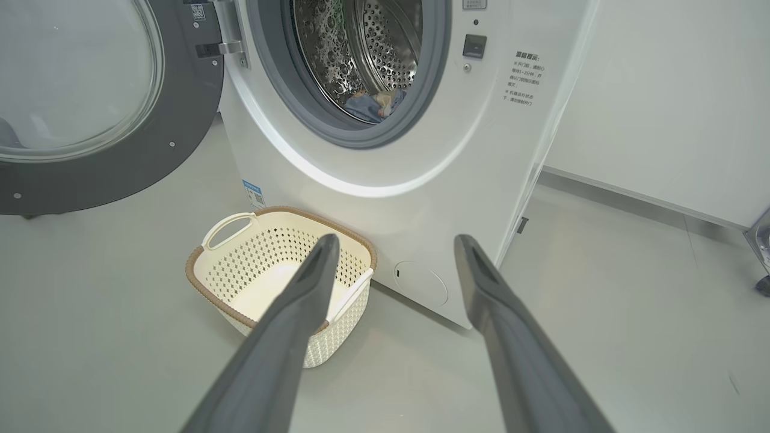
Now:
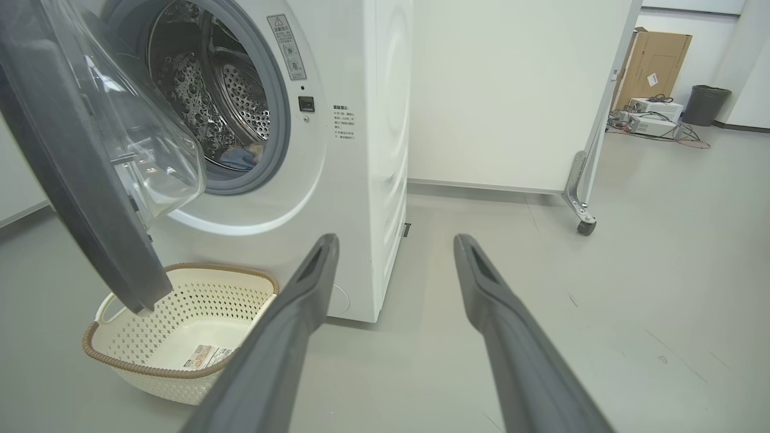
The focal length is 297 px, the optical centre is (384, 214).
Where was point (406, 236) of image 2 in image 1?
[521, 232]
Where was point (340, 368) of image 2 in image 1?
[420, 365]
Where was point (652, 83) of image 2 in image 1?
out of view
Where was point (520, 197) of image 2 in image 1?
[679, 220]
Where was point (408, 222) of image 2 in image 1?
[525, 217]
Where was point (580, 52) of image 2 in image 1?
out of view
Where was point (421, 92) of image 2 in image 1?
[589, 61]
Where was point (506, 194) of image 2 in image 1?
[659, 211]
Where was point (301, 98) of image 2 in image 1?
[468, 38]
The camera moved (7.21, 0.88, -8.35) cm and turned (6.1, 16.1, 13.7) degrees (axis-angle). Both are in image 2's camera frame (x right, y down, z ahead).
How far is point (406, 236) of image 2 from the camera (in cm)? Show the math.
Match in image 1: (521, 232)
Lens distortion: small
With the camera's turn undone = (521, 232) rotated by (-6.1, -16.1, -13.7) degrees = (434, 240)
Parallax in x = 434 - 406 = 28 px
Pixels from centre = 434 - 384 = 50 px
Depth = (focal length * move right - pixels from centre * move ahead) / parallax = (297 * 7.21 - 50 * (-8.35)) / 28 = (2141.37 - (-417.5)) / 28 = 2558.87 / 28 = 91.4 cm
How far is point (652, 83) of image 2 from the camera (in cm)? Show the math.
Match in image 1: out of view, so can't triangulate
Estimated depth: about 230.5 cm
